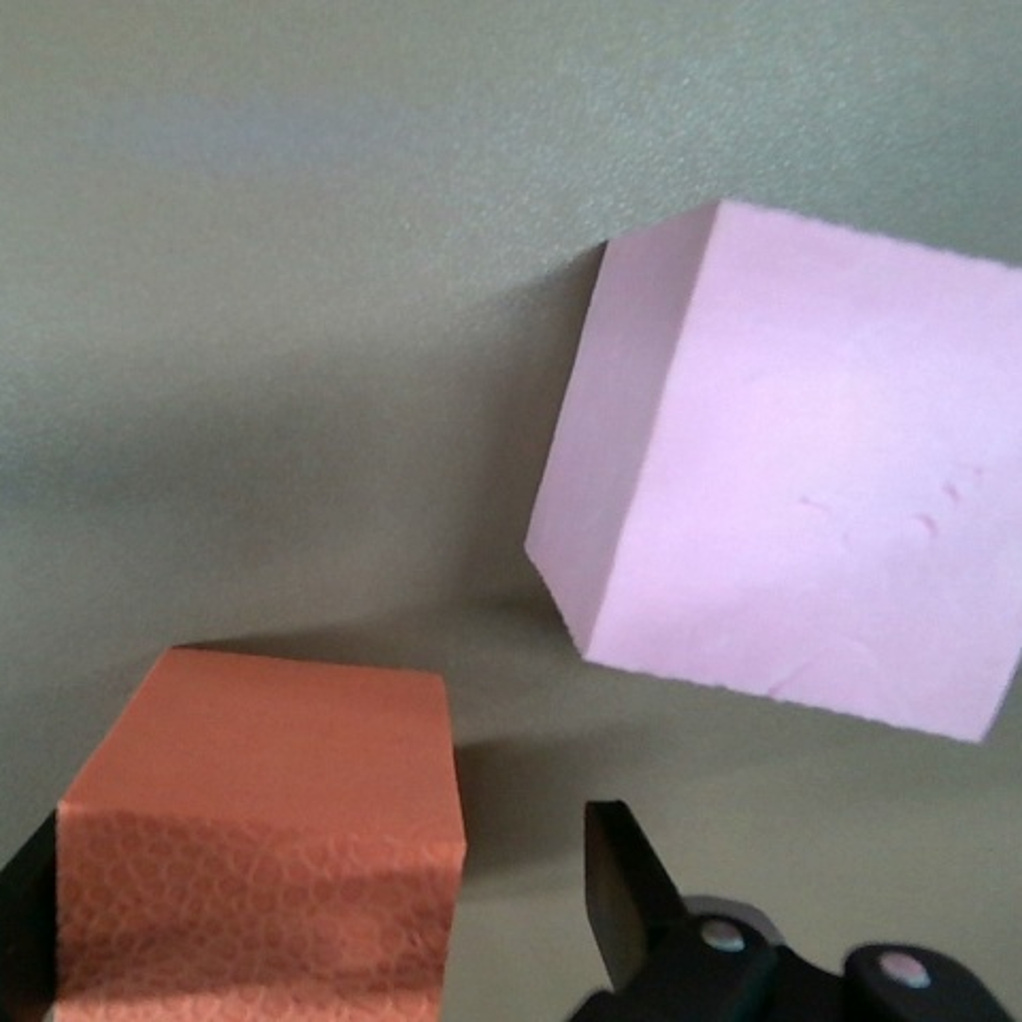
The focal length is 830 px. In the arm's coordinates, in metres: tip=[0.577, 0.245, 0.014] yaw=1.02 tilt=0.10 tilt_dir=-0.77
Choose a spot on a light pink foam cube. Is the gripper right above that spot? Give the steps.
Light pink foam cube: at (808, 499)
Going straight down, the gripper lands at: (344, 814)
Error right in the image ≈ 0.065 m
Error up in the image ≈ 0.073 m
Image right, in the arm's axes = (cos(yaw), sin(yaw)) = (cos(1.02), sin(1.02)) = (0.523, 0.852)
Image up, in the arm's axes = (-sin(yaw), cos(yaw)) = (-0.852, 0.523)
Move = error right * image right + error up * image up = 0.065 * (0.523, 0.852) + 0.073 * (-0.852, 0.523) = (-0.028, 0.094) m
Goal = tip + move = (0.577, 0.245) + (-0.028, 0.094) = (0.549, 0.339) m
Length of the move = sqrt((-0.028)^2 + 0.094^2) = 0.098 m
Lined up (within 0.02 m)? 0.098 >= 0.02, so no
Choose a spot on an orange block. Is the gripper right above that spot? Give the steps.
Orange block: at (262, 835)
Going straight down, the gripper lands at: (344, 814)
Error right in the image ≈ -0.007 m
Error up in the image ≈ 0.025 m (measured in the arm's xy plane; from this camera angle, the point appears below the landing spot)
Image right, in the arm's axes = (cos(yaw), sin(yaw)) = (cos(1.02), sin(1.02)) = (0.523, 0.852)
Image up, in the arm's axes = (-sin(yaw), cos(yaw)) = (-0.852, 0.523)
Move = error right * image right + error up * image up = -0.007 * (0.523, 0.852) + 0.025 * (-0.852, 0.523) = (-0.025, 0.007) m
Goal = tip + move = (0.577, 0.245) + (-0.025, 0.007) = (0.552, 0.252) m
Length of the move = sqrt((-0.025)^2 + 0.007^2) = 0.026 m
Lined up (within 0.02 m)? 0.026 >= 0.02, so no
